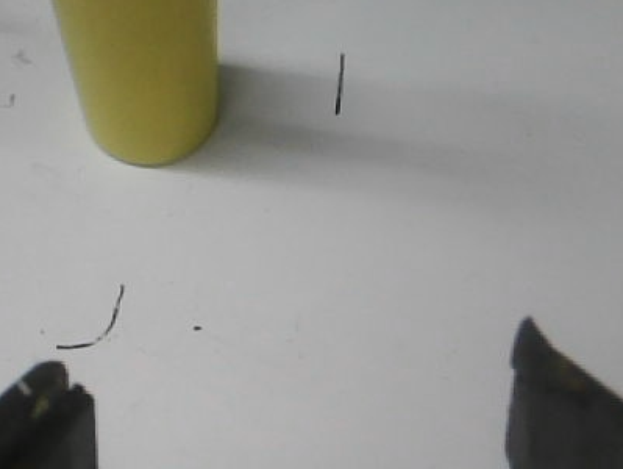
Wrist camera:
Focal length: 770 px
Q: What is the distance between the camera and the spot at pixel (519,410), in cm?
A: approximately 11.3 centimetres
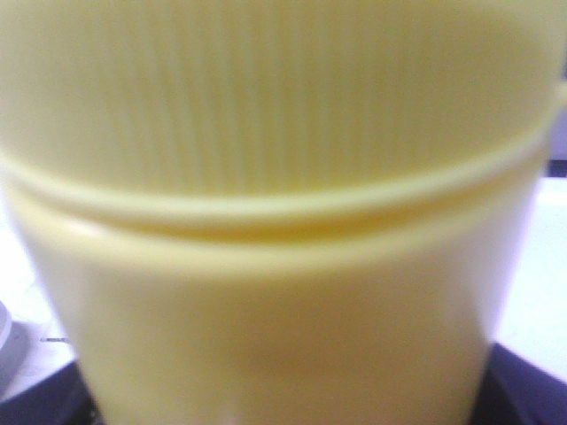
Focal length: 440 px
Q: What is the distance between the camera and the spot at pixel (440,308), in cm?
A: approximately 15.4 centimetres
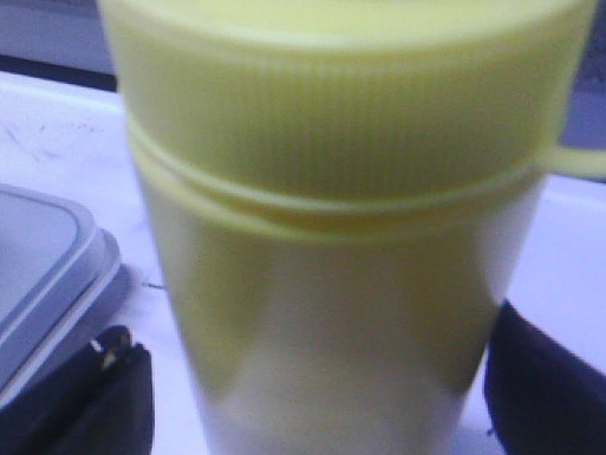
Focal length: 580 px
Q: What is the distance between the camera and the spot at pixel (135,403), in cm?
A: approximately 10.9 centimetres
